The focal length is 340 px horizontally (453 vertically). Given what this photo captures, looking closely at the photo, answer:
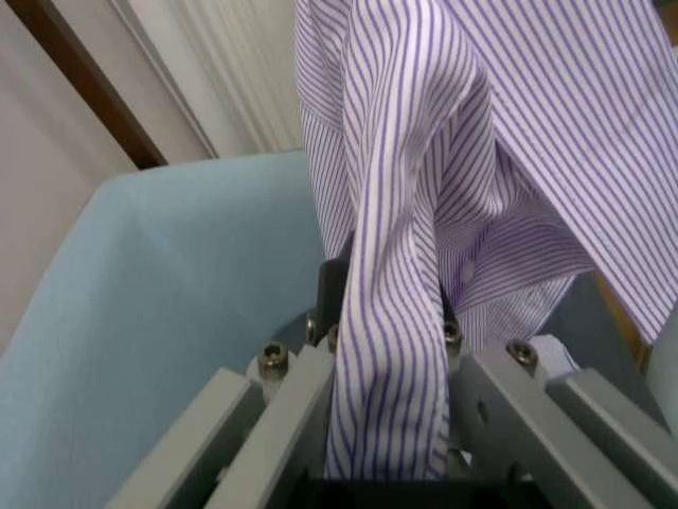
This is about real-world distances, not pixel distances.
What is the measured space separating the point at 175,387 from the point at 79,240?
214 millimetres

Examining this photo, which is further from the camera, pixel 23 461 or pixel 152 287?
pixel 152 287

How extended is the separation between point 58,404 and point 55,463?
4.9cm

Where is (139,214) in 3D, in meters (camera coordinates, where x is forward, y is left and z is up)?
(0.551, 0.318, 0.051)

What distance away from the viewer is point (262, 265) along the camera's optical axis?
660 millimetres

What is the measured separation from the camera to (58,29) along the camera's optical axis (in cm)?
49.7

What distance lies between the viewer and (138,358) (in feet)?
1.598

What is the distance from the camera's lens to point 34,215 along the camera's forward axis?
0.545 m

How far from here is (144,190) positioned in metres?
0.566

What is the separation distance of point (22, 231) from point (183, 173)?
0.242 metres

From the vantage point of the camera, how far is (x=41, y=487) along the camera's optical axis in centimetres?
35.7

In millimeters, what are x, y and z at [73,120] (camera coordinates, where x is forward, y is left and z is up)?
(660, 509, 198)

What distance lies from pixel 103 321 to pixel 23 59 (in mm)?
420

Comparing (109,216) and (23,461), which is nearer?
(23,461)

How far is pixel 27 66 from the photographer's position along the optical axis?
60.0cm

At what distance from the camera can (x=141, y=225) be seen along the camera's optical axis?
1.799 ft

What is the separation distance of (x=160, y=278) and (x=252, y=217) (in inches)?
6.49

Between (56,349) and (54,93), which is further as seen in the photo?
(54,93)

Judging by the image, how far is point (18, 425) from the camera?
1.196 ft

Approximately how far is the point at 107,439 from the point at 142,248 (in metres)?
0.215

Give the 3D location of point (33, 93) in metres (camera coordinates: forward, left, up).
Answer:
(0.598, 0.531, 0.214)
